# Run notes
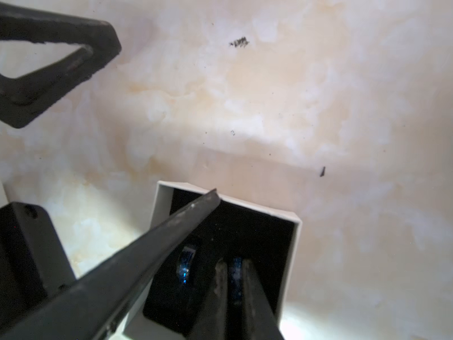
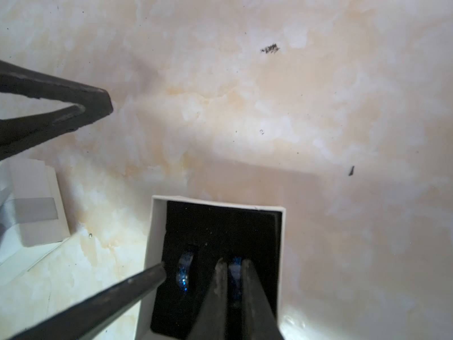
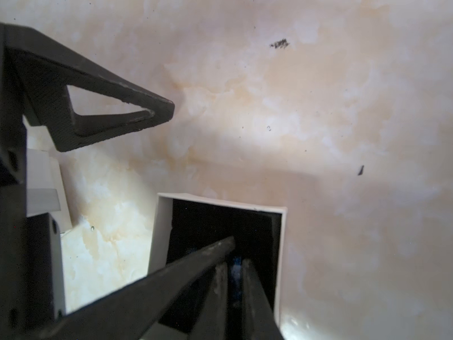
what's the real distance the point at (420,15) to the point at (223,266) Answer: 6.9 inches.
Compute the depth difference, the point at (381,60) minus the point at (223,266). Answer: 1.0 inches.
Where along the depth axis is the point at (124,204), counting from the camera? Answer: 6.5 inches.
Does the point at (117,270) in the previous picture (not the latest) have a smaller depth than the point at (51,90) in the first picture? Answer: No.
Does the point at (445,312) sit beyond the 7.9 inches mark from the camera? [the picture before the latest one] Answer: No.
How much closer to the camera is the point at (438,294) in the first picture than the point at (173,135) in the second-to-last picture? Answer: 2.5 inches.
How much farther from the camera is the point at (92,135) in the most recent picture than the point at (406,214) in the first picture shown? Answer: 1.2 inches.
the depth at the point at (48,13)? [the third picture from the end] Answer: 3.4 inches.
